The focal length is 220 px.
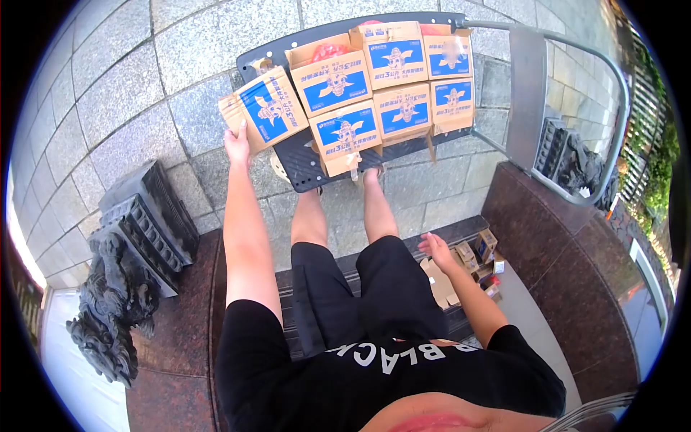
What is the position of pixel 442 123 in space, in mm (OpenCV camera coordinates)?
(340, -316, 698)

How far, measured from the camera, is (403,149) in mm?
855

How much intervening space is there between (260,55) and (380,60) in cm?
35.5

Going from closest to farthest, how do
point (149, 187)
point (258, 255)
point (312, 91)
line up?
1. point (258, 255)
2. point (312, 91)
3. point (149, 187)

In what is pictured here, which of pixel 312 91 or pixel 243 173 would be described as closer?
pixel 243 173

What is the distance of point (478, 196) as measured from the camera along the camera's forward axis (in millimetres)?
1511

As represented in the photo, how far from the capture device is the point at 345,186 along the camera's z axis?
1128 millimetres

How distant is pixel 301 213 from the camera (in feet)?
2.551

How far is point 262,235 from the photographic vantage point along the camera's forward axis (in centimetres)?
39.2

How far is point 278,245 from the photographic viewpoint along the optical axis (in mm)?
1289

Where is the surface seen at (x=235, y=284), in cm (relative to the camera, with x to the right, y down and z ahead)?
(-17.4, 11.1, 29.9)

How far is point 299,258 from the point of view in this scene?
0.604m

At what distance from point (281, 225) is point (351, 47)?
0.939m

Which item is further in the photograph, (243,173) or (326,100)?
(326,100)

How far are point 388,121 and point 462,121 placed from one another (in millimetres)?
316

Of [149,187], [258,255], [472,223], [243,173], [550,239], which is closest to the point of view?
[258,255]

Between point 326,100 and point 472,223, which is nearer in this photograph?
point 326,100

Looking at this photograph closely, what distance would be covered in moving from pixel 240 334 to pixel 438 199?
1.393 metres

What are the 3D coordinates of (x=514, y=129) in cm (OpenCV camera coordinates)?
(56.0, -27.9, 55.4)

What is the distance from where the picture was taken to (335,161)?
68.9 centimetres

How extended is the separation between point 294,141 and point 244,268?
50.4 centimetres

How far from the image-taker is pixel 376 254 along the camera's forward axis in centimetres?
69.7

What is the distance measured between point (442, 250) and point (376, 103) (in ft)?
1.536
